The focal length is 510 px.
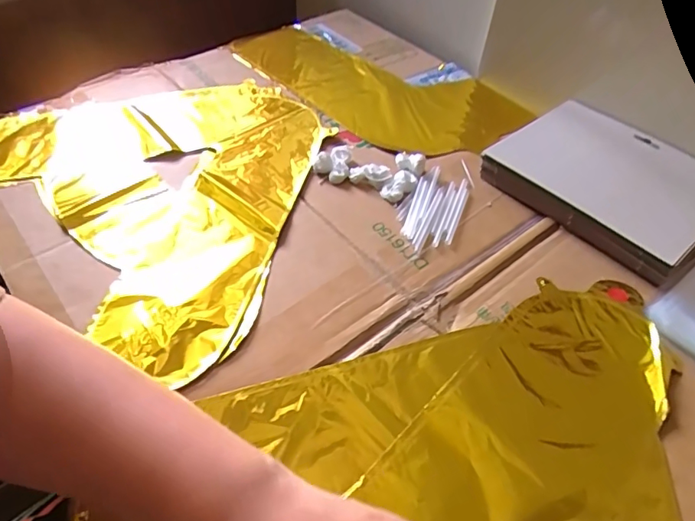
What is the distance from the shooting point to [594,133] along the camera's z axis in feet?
1.86

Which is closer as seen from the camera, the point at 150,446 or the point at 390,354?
the point at 150,446

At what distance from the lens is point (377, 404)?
0.35 metres

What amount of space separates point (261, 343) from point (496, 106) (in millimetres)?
556

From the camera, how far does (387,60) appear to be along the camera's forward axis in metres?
0.71

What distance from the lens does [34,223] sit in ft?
1.46

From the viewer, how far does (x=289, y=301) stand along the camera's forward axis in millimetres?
408

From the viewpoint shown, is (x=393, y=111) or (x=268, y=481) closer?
(x=268, y=481)

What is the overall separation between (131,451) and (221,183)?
0.31 m

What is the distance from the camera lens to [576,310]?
42.0cm

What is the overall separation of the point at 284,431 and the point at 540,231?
1.011 ft

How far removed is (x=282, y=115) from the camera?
57.4 cm

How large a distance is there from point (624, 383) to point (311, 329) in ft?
0.76

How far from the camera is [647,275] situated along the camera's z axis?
1.470 ft

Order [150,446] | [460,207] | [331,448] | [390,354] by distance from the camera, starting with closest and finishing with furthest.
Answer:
1. [150,446]
2. [331,448]
3. [390,354]
4. [460,207]

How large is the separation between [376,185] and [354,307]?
0.499 ft

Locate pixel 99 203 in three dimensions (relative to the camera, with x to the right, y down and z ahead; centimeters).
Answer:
(-22.9, -5.3, 46.3)

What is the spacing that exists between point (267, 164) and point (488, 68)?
356 mm

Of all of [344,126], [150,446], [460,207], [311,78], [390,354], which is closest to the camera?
[150,446]

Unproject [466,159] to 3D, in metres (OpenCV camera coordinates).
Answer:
(0.128, -0.109, 0.554)

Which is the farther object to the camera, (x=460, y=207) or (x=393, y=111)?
(x=393, y=111)

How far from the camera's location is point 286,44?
71.3 centimetres

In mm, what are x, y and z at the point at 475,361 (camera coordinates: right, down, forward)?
(94, 75, 380)
